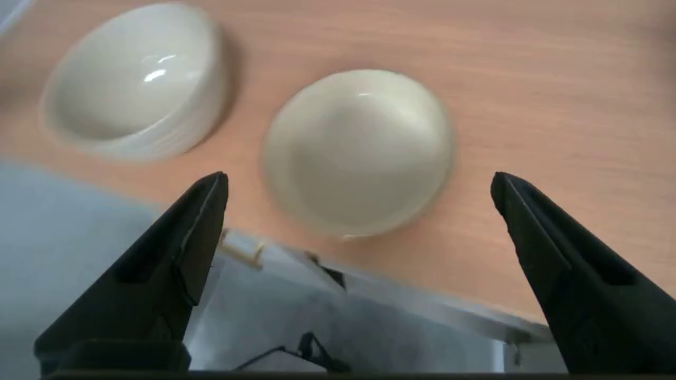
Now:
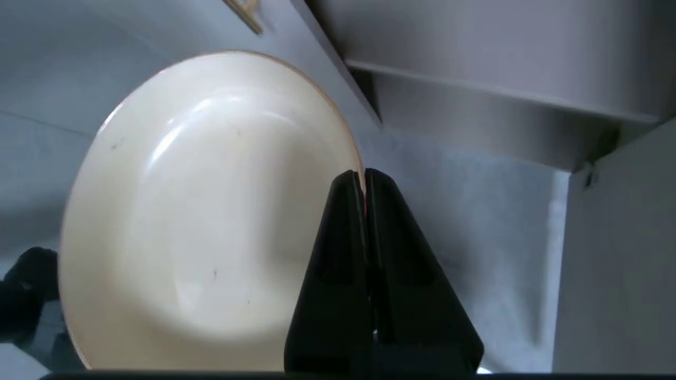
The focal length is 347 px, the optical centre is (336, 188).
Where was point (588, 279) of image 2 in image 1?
out of view
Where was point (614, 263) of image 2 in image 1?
out of view
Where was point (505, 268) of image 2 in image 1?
out of view
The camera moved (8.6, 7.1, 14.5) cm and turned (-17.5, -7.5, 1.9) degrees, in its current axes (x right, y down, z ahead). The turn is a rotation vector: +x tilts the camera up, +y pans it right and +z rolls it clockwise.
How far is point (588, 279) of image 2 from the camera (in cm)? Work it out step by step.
Match in image 1: out of view, so can't triangulate
Depth ≈ 50.2 cm
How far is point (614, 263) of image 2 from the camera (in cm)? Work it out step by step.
Match in image 1: out of view, so can't triangulate
Depth ≈ 42.9 cm
